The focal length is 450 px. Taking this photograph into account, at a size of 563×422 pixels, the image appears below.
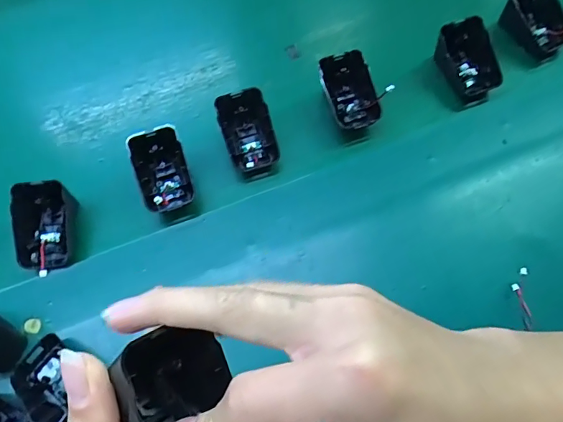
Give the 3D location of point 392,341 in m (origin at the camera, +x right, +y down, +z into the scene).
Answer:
(0.038, 0.045, 0.154)

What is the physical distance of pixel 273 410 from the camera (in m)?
0.149

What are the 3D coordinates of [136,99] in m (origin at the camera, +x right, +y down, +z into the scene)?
(-0.147, -0.113, 0.454)

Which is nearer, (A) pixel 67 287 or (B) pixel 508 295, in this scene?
(B) pixel 508 295

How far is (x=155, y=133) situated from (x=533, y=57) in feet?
1.218

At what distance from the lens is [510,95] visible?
1.379 ft

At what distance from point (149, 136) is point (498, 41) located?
365 millimetres

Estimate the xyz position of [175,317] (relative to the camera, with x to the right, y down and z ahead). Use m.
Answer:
(-0.040, 0.041, 0.172)

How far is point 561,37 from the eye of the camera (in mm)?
454

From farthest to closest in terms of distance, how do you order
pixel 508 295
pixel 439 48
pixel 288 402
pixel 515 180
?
1. pixel 439 48
2. pixel 515 180
3. pixel 508 295
4. pixel 288 402

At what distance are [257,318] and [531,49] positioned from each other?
427mm

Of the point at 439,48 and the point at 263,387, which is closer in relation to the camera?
the point at 263,387

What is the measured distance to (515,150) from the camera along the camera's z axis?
0.393 m

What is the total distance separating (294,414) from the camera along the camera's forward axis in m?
0.147

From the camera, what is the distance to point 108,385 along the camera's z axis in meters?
0.167

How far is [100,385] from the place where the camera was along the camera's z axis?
165 millimetres

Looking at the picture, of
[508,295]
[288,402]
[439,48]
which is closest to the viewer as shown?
[288,402]

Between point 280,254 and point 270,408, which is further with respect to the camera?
point 280,254

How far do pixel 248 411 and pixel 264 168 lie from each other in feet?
0.911

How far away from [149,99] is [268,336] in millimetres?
352

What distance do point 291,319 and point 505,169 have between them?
0.301 metres

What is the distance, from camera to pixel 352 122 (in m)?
0.411

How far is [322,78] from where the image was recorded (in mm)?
408
